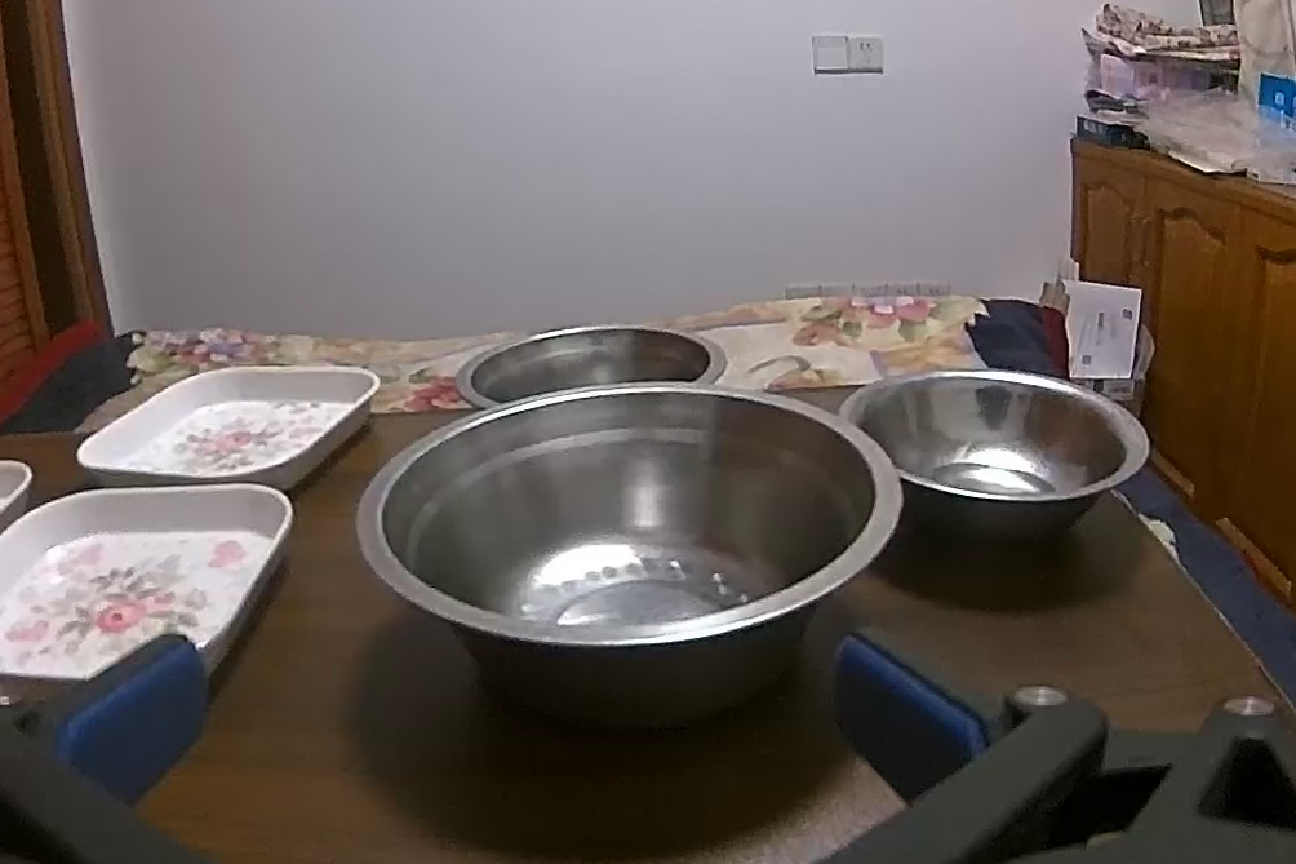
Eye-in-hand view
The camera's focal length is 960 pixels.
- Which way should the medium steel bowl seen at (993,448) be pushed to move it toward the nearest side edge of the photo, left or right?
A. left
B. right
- B
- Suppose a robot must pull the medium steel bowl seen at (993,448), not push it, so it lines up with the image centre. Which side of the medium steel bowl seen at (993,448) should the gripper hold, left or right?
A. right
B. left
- B
